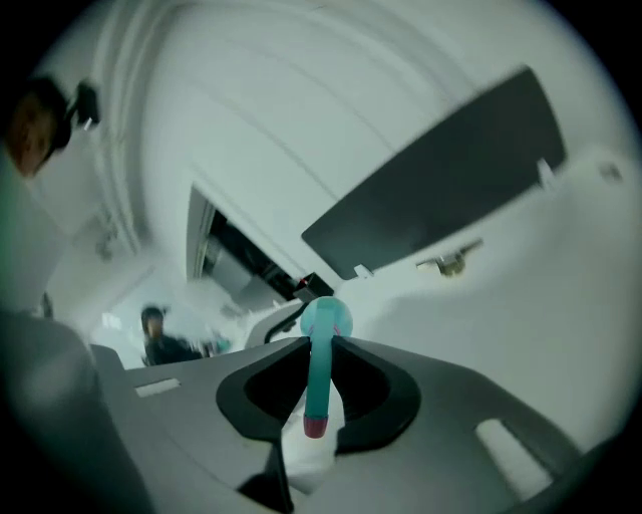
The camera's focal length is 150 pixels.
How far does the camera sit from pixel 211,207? 1.028 m.
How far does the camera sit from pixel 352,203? 0.353 m.
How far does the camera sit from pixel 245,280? 1.728 m.
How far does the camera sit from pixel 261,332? 0.182 m.
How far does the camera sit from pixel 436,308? 0.245 m.
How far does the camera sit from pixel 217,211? 1.126 m.
